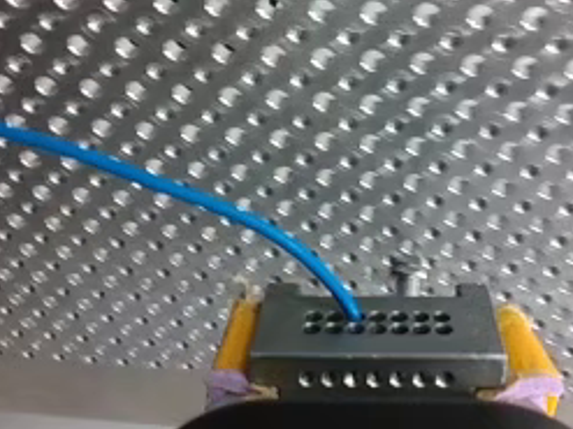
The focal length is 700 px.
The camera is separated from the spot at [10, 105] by 32.5 centimeters.
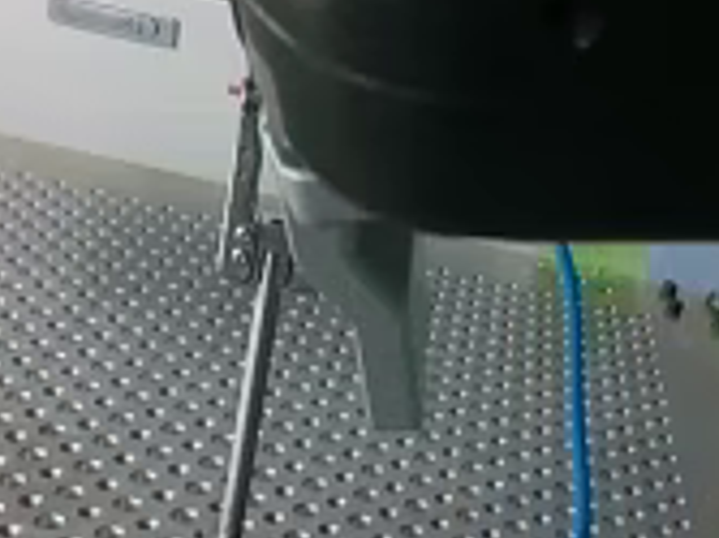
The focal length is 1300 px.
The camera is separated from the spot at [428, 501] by 50.8 centimeters.
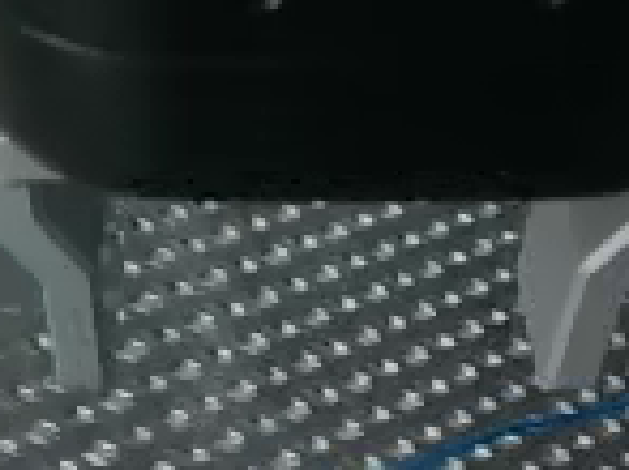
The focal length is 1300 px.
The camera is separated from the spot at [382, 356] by 46.9 centimeters.
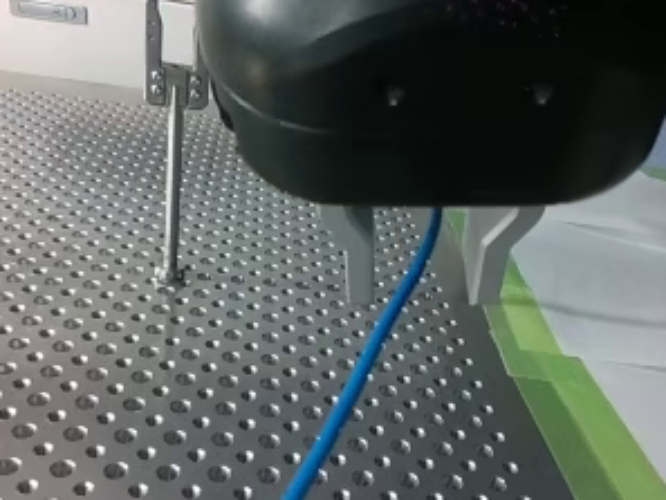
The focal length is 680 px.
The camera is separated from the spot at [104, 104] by 68.8 centimeters.
